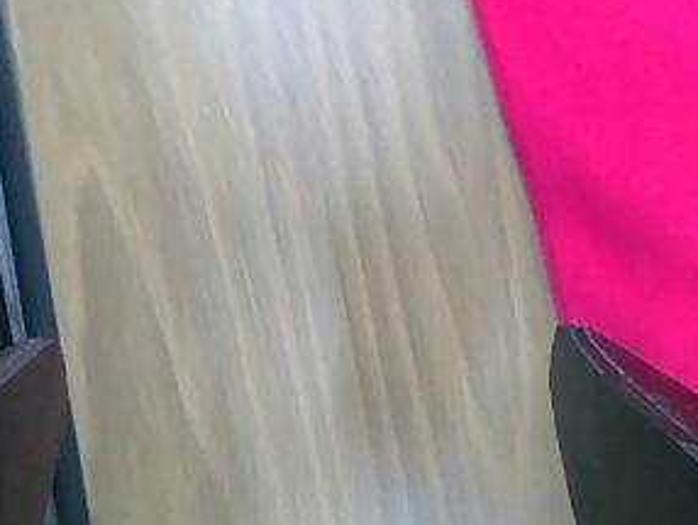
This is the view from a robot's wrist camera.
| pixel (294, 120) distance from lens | 9.3 in |
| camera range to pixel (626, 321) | 8.6 in |
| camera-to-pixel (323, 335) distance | 9.4 in |
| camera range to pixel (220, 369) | 9.6 in |
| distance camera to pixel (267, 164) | 9.4 in |
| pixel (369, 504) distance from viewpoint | 9.3 in |
